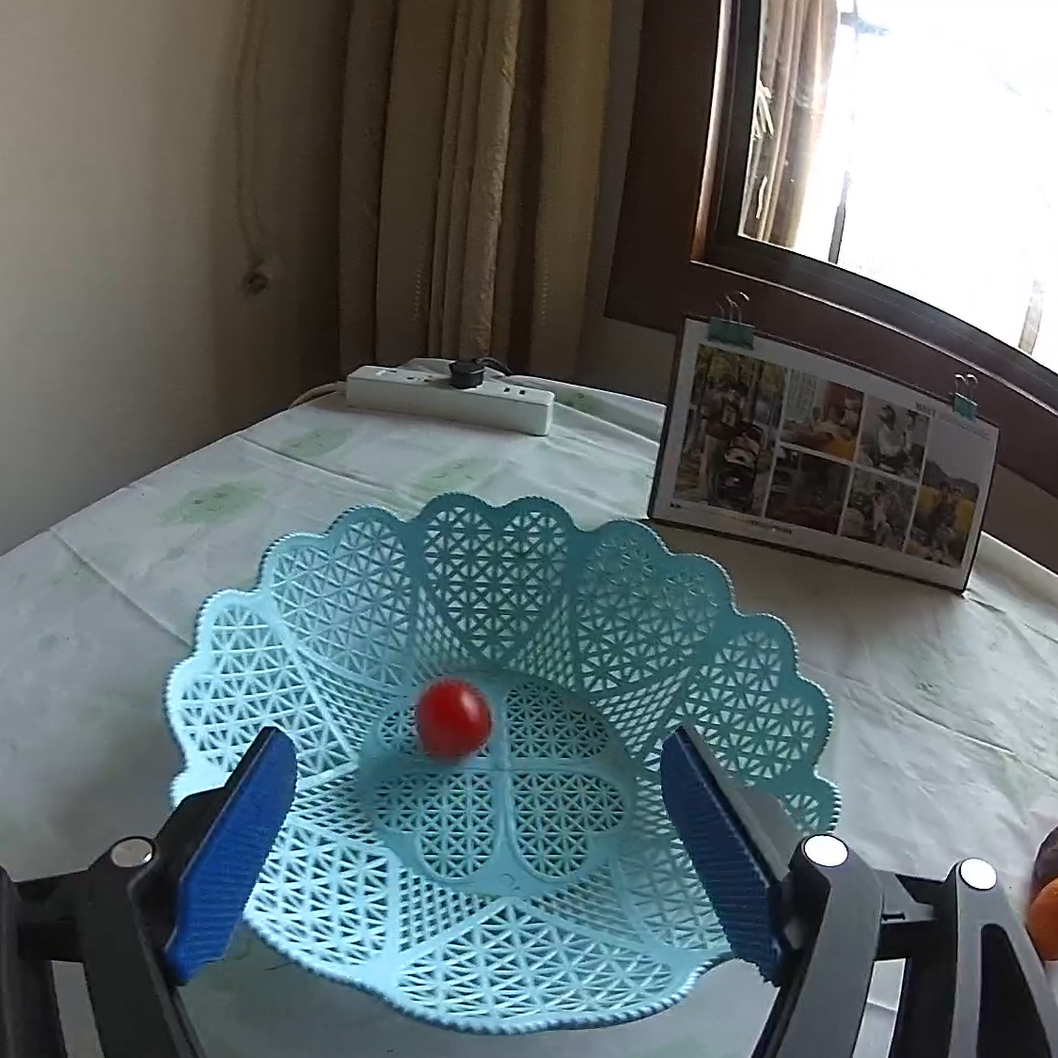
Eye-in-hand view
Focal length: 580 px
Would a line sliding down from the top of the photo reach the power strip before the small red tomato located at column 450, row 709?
Yes

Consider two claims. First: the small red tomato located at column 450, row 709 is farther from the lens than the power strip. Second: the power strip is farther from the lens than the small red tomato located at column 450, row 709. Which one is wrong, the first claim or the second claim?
The first claim

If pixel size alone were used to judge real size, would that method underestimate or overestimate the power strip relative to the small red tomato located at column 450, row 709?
Underestimate

